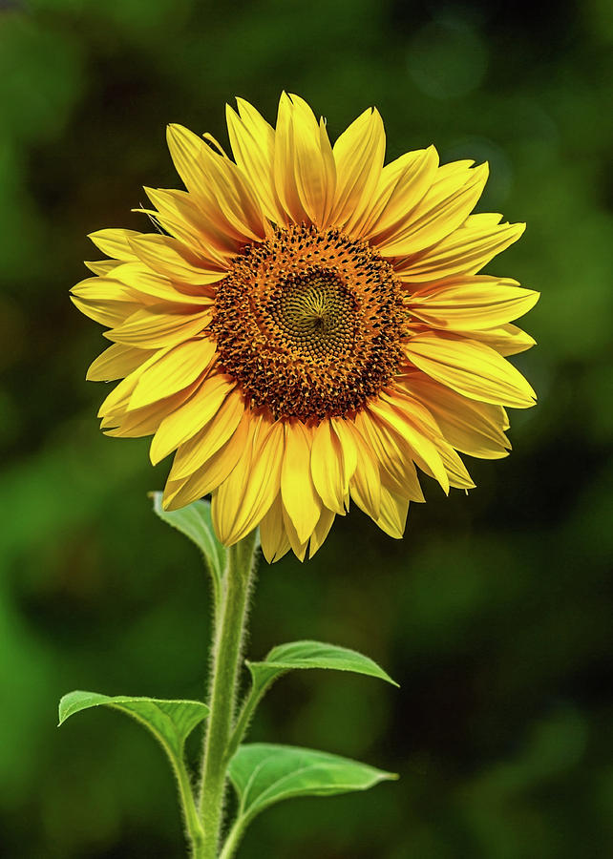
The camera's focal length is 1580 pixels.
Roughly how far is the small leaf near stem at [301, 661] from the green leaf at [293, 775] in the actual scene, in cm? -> around 10 cm
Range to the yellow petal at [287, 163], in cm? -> around 48 cm
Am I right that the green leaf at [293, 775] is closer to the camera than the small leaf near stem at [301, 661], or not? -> no
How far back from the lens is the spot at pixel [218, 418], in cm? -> around 49 cm
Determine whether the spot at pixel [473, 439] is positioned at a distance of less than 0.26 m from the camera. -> no
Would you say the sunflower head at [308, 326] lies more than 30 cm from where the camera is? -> yes
